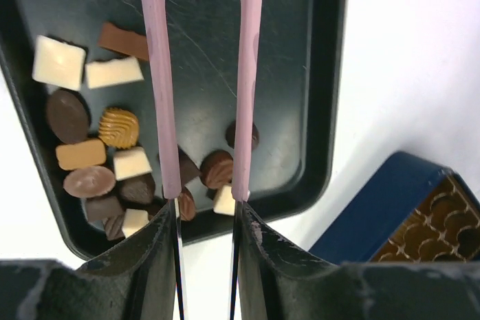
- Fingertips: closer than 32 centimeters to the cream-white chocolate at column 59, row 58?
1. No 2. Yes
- 2
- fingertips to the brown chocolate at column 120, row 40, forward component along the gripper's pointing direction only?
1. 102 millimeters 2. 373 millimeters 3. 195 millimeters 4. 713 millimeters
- 1
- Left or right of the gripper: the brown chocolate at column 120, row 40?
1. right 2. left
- 2
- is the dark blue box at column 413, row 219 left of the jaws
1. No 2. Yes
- 1
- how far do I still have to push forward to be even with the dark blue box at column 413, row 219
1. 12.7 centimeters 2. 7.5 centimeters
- 2
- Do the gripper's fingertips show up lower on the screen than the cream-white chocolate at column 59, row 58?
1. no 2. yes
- 2
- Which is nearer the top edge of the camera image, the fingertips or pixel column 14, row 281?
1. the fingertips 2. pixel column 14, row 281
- 1
